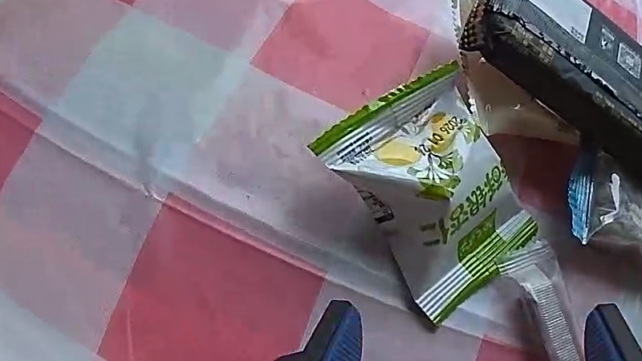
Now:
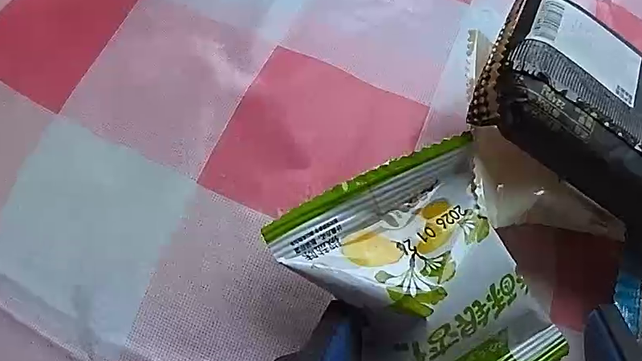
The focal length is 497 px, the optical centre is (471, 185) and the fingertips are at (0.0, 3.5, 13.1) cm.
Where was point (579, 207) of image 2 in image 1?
[547, 119]
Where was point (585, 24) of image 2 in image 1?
out of view
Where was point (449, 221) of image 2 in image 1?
[450, 128]
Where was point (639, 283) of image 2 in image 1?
[591, 175]
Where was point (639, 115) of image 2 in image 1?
[589, 50]
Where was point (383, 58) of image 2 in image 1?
out of view
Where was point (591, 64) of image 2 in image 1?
[553, 11]
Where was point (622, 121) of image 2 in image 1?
[575, 52]
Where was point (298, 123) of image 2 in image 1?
[330, 30]
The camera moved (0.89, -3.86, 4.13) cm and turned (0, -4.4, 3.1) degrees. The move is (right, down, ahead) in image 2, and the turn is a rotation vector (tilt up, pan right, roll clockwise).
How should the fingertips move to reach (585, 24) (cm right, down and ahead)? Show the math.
In image 1: out of view, so can't triangulate
Estimated depth ≈ 14.7 cm
Right of the camera ≈ 3.6 cm
Down from the camera ≈ -5.1 cm
Offset = (right, down, depth) - fingertips = (3.6, -5.1, 14.7) - (0.0, 3.5, 13.1) = (3.6, -8.6, 1.6) cm
If I closed now, would that point be between the fingertips? no
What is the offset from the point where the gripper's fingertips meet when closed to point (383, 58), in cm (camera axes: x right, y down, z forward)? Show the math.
In image 1: out of view, so can't triangulate
Estimated depth ≈ 16.5 cm
Right of the camera ≈ -3.0 cm
Down from the camera ≈ -4.4 cm
Offset = (right, down, depth) - fingertips = (-3.0, -4.4, 16.5) - (0.0, 3.5, 13.1) = (-3.0, -7.9, 3.4) cm
If I closed now, would that point be between the fingertips? no
